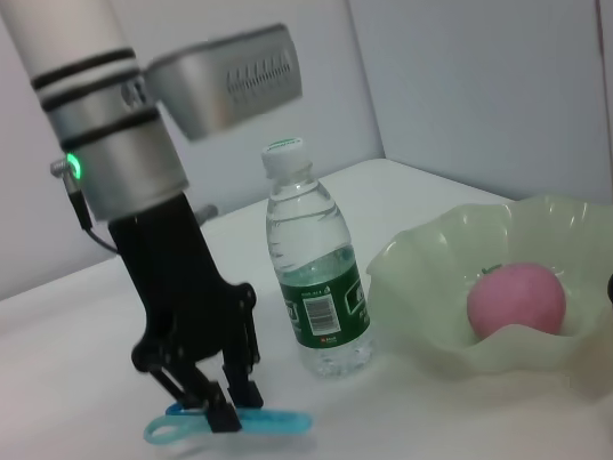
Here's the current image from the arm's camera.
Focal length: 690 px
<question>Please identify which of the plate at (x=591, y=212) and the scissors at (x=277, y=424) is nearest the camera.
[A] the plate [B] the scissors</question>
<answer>B</answer>
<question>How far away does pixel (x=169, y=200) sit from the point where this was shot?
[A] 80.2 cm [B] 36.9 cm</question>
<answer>B</answer>
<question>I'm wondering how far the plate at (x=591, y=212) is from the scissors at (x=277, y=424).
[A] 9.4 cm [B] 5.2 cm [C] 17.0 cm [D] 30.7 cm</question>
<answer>D</answer>
